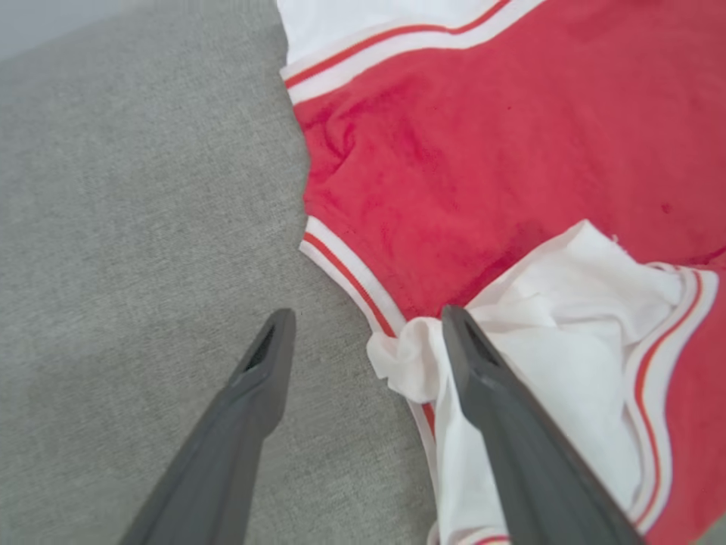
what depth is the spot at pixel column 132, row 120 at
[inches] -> 7.6 in
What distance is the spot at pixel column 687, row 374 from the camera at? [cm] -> 15.6 cm
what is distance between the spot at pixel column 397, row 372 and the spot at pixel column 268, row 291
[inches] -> 2.8 in
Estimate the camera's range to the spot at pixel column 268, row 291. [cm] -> 17.4 cm
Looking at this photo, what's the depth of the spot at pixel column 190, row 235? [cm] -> 18.1 cm
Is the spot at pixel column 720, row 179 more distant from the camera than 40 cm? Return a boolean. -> false
